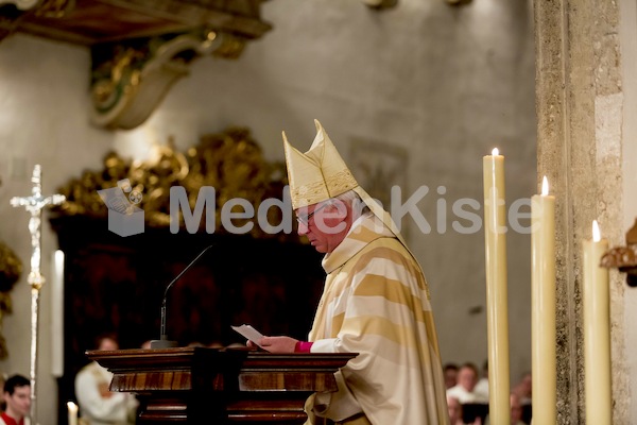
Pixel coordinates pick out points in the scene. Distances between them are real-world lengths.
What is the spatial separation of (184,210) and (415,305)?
46.8 ft

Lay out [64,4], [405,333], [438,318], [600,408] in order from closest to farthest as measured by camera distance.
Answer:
[600,408]
[405,333]
[64,4]
[438,318]

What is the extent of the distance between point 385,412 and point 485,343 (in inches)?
807

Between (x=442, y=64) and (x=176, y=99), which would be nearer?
(x=176, y=99)

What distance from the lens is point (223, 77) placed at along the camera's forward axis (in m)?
22.8

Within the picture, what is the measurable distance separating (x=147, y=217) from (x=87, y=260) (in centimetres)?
94

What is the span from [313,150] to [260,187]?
14619 mm

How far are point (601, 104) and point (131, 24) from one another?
45.8 ft

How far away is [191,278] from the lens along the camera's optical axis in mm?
22266

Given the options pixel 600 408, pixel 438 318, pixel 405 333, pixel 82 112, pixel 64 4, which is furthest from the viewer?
pixel 438 318

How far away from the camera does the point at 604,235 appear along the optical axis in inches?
224

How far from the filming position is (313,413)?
731 centimetres

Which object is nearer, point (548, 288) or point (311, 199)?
point (548, 288)

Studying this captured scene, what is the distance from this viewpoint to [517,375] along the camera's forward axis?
1132 inches

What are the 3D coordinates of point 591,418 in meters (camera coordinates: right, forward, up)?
(0.47, 4.23, -0.35)

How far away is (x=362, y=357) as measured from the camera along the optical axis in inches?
282

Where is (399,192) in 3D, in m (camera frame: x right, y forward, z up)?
(0.89, 26.87, 0.22)

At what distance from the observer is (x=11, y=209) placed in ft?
61.9

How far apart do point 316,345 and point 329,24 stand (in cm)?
1831

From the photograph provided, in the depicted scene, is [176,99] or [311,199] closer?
[311,199]

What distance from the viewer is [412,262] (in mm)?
7918

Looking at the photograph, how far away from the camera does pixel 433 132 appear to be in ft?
91.0

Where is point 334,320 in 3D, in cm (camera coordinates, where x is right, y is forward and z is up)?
(5, 782, -34)
